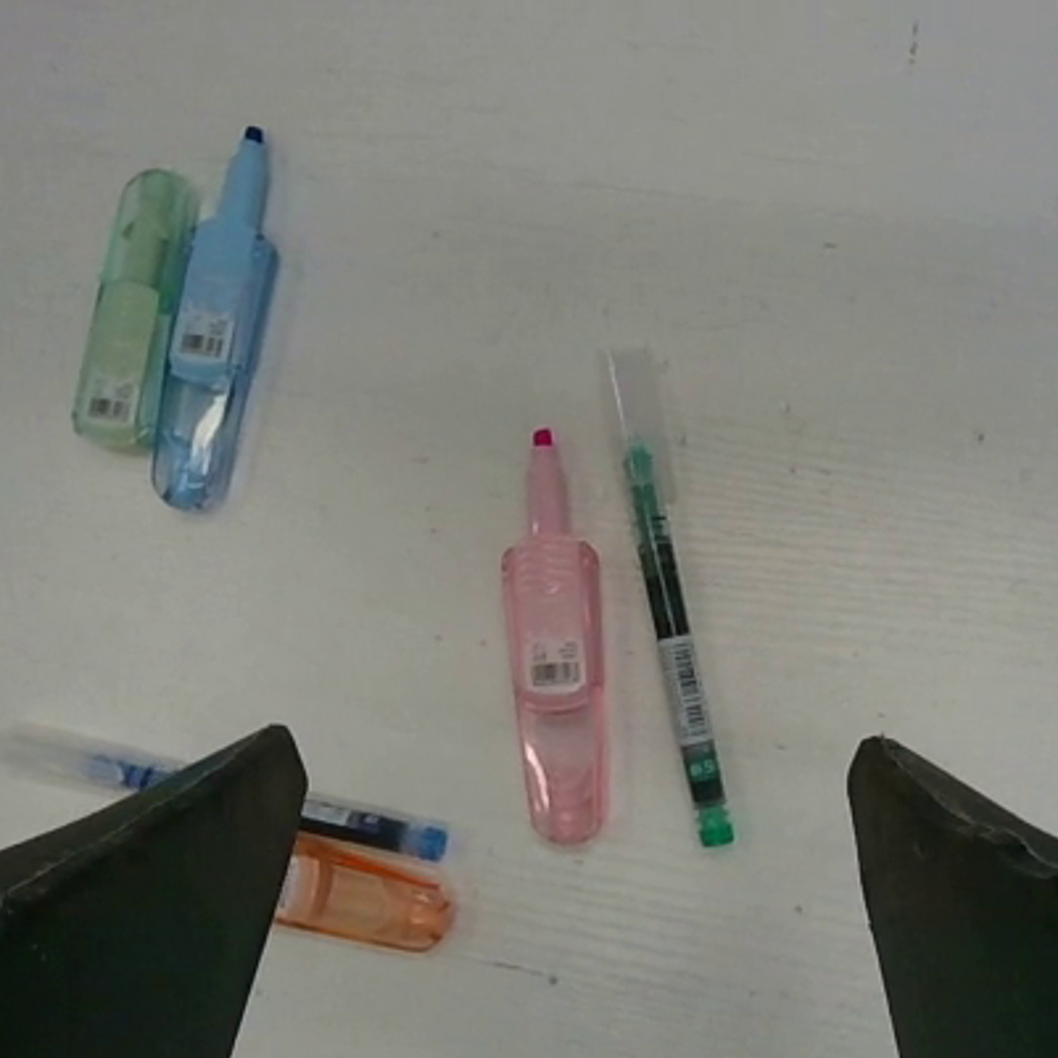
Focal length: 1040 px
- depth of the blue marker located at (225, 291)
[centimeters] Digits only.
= 30.1
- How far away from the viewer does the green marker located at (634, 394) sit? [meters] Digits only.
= 0.297
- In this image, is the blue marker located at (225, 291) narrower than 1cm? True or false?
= false
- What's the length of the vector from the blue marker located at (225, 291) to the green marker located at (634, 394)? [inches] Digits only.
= 4.9
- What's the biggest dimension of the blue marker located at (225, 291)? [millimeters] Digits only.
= 117
